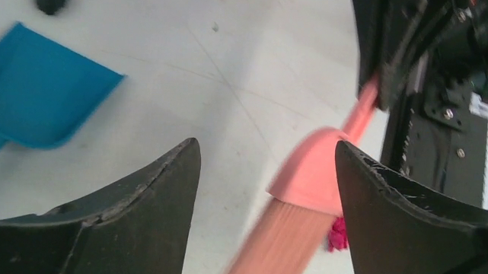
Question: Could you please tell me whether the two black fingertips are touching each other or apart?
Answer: They are apart.

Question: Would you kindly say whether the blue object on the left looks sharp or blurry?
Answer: It looks blurry.

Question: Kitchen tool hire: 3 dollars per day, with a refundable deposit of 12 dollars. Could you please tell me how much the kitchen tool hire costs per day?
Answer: It costs 3 dollars per day.

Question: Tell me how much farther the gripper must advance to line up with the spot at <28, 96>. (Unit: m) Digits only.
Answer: 0.143

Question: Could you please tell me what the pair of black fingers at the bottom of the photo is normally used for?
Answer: They are normally used for gripping and holding objects.

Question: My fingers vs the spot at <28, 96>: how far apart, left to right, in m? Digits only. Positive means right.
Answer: -0.247

